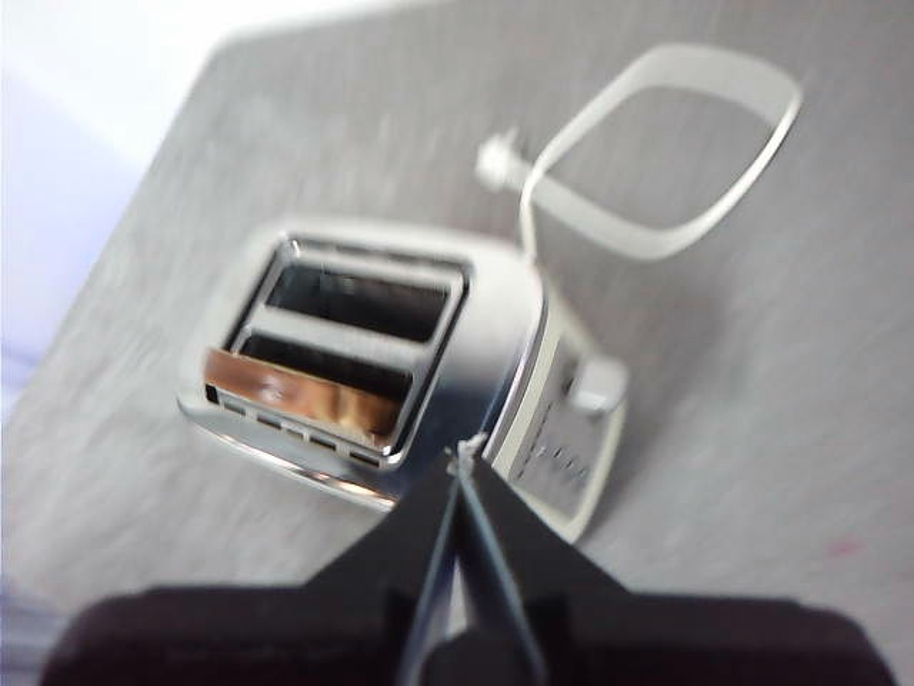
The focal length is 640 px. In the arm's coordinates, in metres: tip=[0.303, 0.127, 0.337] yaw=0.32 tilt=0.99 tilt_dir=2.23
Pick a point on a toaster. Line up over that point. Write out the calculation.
Toaster: pixel (407, 375)
Spot straight below the gripper: (708, 640)
Gap right in the picture ~ -0.106 m
Gap up in the picture ~ 0.113 m
Picture right, in the arm's axes = (cos(yaw), sin(yaw)) = (cos(0.32), sin(0.32)) = (0.949, 0.315)
Picture up, in the arm's axes = (-sin(yaw), cos(yaw)) = (-0.315, 0.949)
Move = gap right * picture right + gap up * picture up = -0.106 * (0.949, 0.315) + 0.113 * (-0.315, 0.949) = (-0.136, 0.074) m
Target = tip + move = (0.303, 0.127) + (-0.136, 0.074) = (0.167, 0.201) m
Length of the move = sqrt((-0.136)**2 + 0.074**2) = 0.155 m
Lined up before the move (within 0.02 m)? 0.155 >= 0.02, so no
